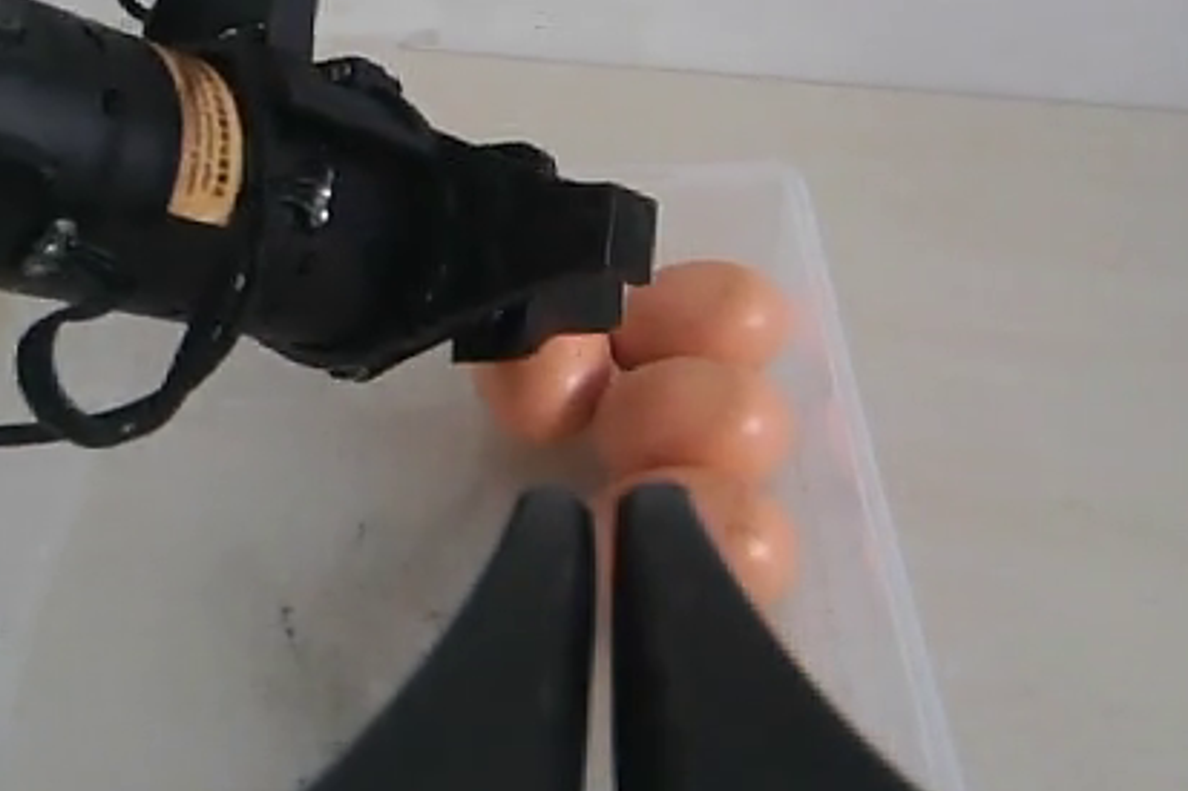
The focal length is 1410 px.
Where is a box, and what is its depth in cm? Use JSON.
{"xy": [119, 651], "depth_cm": 40.0}
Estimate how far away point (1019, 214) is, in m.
0.560
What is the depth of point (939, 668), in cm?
39.7
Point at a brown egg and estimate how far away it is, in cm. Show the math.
Location: (720, 309)
Endpoints: (701, 260), (701, 355)
Span in pixels = 355 - 260 = 95 px
Real span ≈ 3.2 cm
Depth = focal length × real span / span in pixels = 1410 × 3.2 / 95 = 47.5 cm
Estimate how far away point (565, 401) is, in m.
0.433
